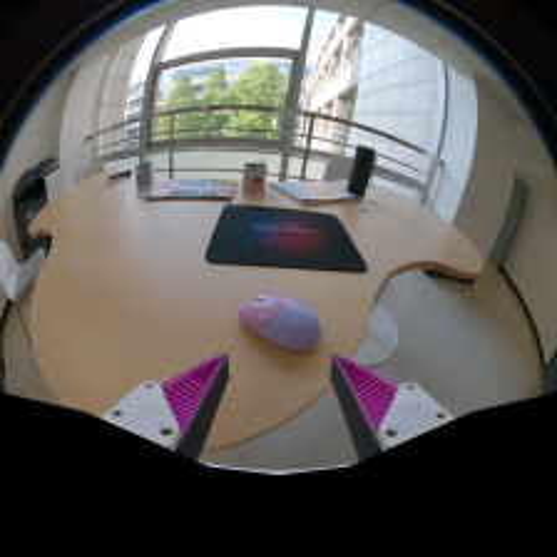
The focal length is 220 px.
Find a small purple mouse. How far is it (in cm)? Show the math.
Location: (282, 319)
Endpoints: (248, 302), (317, 337)
Size in pixels = sqrt((317 - 248)**2 + (337 - 302)**2) = 77 px
Actual size ~ 8.8 cm
Distance from the camera = focal length * actual size / size in pixels = 220 * 8.8 / 77 = 25.1 cm
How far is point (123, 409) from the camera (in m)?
0.063
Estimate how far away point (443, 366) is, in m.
1.059
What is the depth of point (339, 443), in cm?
74.6
